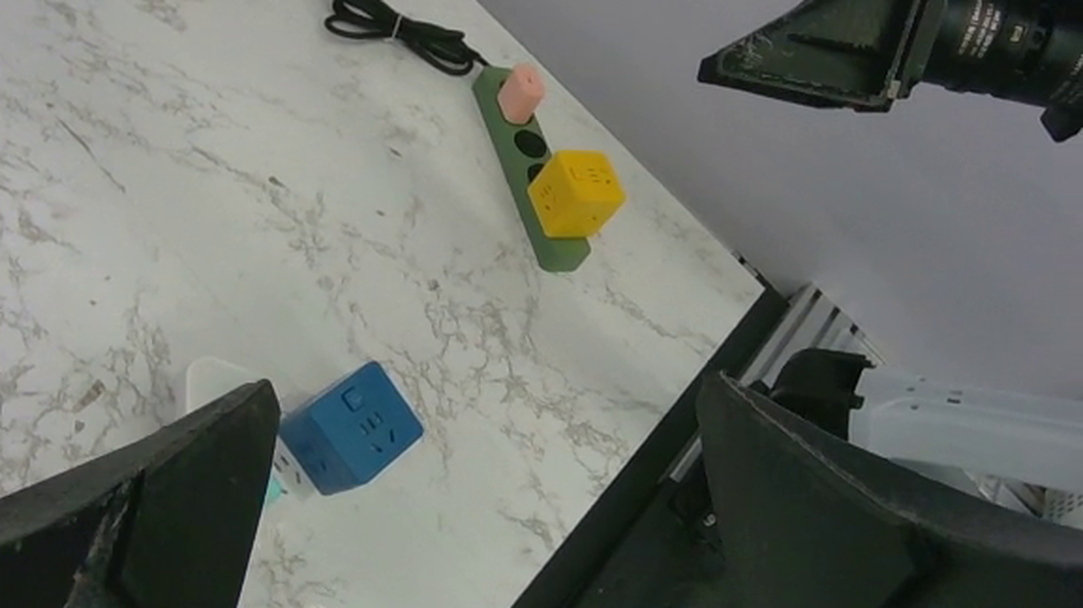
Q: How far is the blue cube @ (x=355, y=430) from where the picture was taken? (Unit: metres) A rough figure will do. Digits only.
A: 0.45
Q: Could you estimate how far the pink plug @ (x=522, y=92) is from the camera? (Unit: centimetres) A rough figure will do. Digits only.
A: 73
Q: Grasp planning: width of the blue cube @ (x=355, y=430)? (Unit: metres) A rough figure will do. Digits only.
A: 0.08
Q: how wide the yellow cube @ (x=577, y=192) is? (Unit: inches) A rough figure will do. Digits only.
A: 3
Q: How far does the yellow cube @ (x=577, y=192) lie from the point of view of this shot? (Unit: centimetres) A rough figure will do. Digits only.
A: 66
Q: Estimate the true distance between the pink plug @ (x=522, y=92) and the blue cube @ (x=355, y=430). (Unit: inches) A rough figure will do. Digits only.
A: 17
